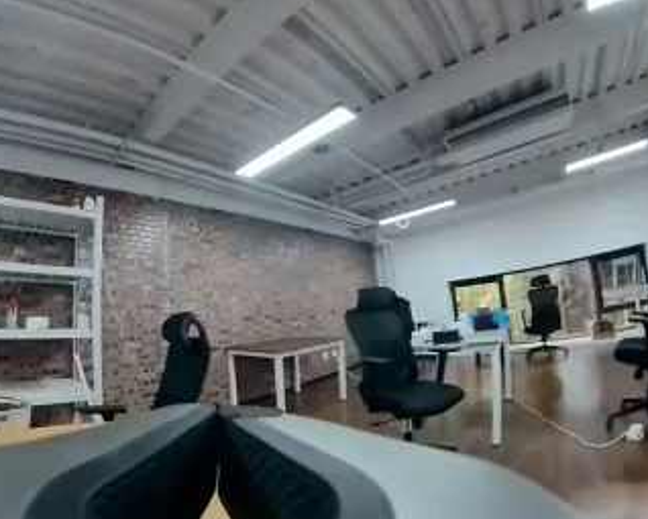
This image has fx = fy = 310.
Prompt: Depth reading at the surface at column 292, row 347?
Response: 3.11 meters from the camera.

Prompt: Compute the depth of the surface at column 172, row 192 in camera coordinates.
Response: Depth: 2.83 meters.

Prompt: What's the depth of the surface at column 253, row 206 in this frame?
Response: Estimated at 3.79 meters.

